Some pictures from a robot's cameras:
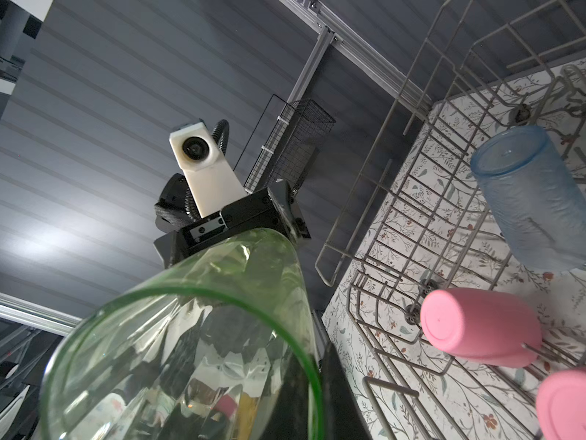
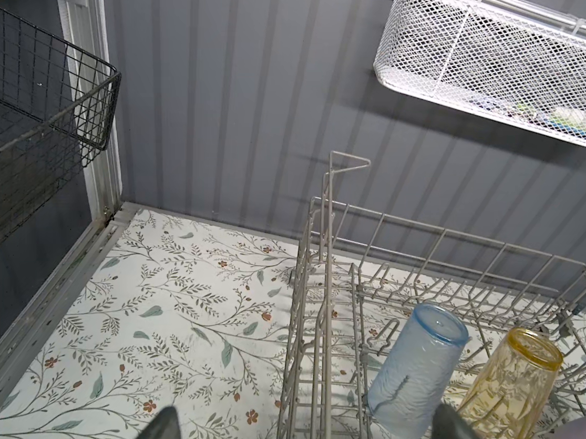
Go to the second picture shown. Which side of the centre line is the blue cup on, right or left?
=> right
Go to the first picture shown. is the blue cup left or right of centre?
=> right
